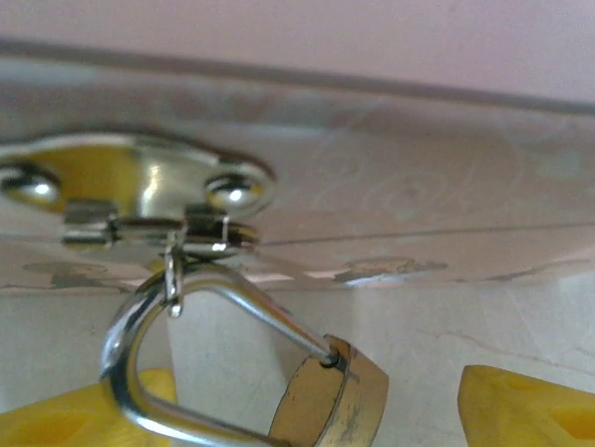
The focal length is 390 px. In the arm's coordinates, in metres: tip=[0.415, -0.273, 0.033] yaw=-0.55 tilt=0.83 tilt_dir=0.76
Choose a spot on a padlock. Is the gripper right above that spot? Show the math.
Padlock: pixel (334, 419)
Spot straight below the gripper: (316, 389)
Offset right in the picture ≈ 0.000 m
Offset up in the picture ≈ -0.005 m
Picture right, in the arm's axes = (cos(yaw), sin(yaw)) = (cos(-0.55), sin(-0.55)) = (0.853, -0.523)
Picture up, in the arm's axes = (-sin(yaw), cos(yaw)) = (0.523, 0.853)
Move = offset right × picture right + offset up × picture up = 0.000 × (0.853, -0.523) + (-0.005) × (0.523, 0.853) = (-0.003, -0.004) m
Goal = tip + move = (0.415, -0.273) + (-0.003, -0.004) = (0.412, -0.277) m
Length of the move = √((-0.003)² + (-0.004)²) = 0.005 m
Lined up (within 0.02 m)? 0.005 < 0.02, so yes
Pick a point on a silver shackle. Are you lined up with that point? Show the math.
Silver shackle: pixel (130, 349)
Spot straight below the gripper: (316, 389)
Offset right in the picture ≈ -0.038 m
Offset up in the picture ≈ 0.007 m
Picture right, in the arm's axes = (cos(yaw), sin(yaw)) = (cos(-0.55), sin(-0.55)) = (0.853, -0.523)
Picture up, in the arm's axes = (-sin(yaw), cos(yaw)) = (0.523, 0.853)
Move = offset right × picture right + offset up × picture up = -0.038 × (0.853, -0.523) + 0.007 × (0.523, 0.853) = (-0.029, 0.026) m
Goal = tip + move = (0.415, -0.273) + (-0.029, 0.026) = (0.386, -0.247) m
Length of the move = √((-0.029)² + 0.026²) = 0.039 m
Lined up (within 0.02 m)? 0.039 ≥ 0.02, so no
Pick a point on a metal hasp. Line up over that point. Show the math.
Metal hasp: pixel (149, 190)
Spot straight below the gripper: (316, 389)
Offset right in the picture ≈ -0.035 m
Offset up in the picture ≈ 0.022 m
Picture right, in the arm's axes = (cos(yaw), sin(yaw)) = (cos(-0.55), sin(-0.55)) = (0.853, -0.523)
Picture up, in the arm's axes = (-sin(yaw), cos(yaw)) = (0.523, 0.853)
Move = offset right × picture right + offset up × picture up = -0.035 × (0.853, -0.523) + 0.022 × (0.523, 0.853) = (-0.018, 0.037) m
Goal = tip + move = (0.415, -0.273) + (-0.018, 0.037) = (0.397, -0.236) m
Length of the move = √((-0.018)² + 0.037²) = 0.041 m
Lined up before the move (within 0.02 m)? 0.041 ≥ 0.02, so no
